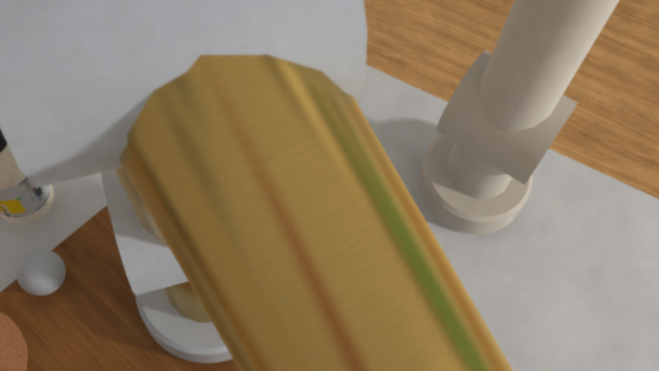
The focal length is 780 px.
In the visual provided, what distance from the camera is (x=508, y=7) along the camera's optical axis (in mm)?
2038

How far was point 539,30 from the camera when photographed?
19.67 inches

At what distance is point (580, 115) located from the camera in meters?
1.899

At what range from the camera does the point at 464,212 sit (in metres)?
0.703

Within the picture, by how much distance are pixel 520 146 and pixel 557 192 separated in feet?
0.573

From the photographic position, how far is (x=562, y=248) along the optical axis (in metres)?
0.732

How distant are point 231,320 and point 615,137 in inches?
71.47

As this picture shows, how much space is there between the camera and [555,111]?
1.975ft

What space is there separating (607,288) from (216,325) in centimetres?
57.1

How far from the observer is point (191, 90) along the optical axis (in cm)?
20.7

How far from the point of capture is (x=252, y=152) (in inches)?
8.11

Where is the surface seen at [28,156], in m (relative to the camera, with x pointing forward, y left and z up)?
(0.211, 0.082, 0.008)

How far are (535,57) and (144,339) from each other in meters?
0.394

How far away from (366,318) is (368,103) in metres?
0.598

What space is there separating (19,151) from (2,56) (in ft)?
0.093

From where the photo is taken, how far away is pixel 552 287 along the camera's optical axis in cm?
71.4

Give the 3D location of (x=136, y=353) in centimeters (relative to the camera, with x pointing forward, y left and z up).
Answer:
(65.7, 16.5, -14.2)

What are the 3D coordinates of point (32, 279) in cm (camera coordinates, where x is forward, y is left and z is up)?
(64.3, 24.8, -7.8)
